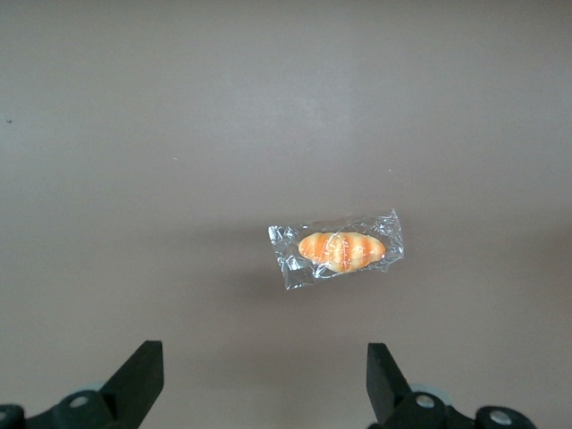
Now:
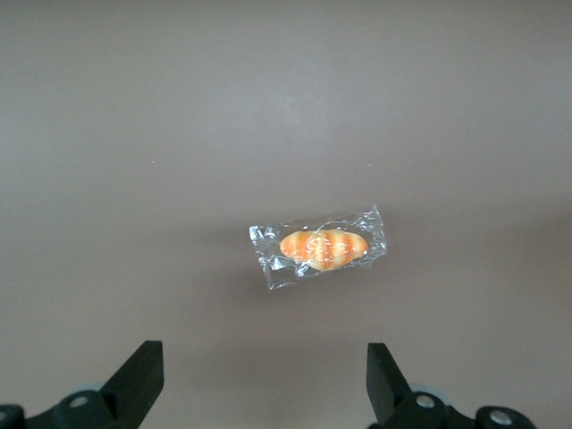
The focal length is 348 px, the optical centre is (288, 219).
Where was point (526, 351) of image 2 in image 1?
[537, 359]
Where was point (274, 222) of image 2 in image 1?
[294, 223]
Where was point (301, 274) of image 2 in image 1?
[318, 276]
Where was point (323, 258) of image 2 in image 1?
[342, 260]
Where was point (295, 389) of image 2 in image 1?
[306, 389]
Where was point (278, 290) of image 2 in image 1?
[294, 290]
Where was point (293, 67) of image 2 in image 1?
[319, 70]
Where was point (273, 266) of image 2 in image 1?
[291, 267]
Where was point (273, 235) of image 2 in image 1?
[291, 236]
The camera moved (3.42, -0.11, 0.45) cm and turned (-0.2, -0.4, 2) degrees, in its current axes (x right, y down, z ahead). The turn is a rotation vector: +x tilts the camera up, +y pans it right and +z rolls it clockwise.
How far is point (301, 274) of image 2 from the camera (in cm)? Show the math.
Same point in image 1: (318, 276)
Lens distortion: small
With the camera's turn undone = (318, 276) rotated by (0.2, 0.4, -2) degrees = (322, 274)
Shift in x = 322 - 301 = 21 px
Pixels from centre = 322 - 288 = 34 px
Depth = (focal length · move right - pixels from centre · move ahead) / shift = (348 · 3.42 - 34 · 0.45) / 21 = (1190.16 - 15.3) / 21 = 1174.86 / 21 = 55.9 cm
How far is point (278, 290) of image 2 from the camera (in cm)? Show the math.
Same point in image 1: (294, 290)
Lens distortion: small
With the camera's turn undone = (294, 290) rotated by (0.2, 0.4, -2) degrees = (299, 288)
Shift in x = 299 - 278 = 21 px
Pixels from centre = 299 - 288 = 11 px
Depth = (focal length · move right - pixels from centre · move ahead) / shift = (348 · 3.42 - 11 · 0.45) / 21 = (1190.16 - 4.95) / 21 = 1185.21 / 21 = 56.4 cm
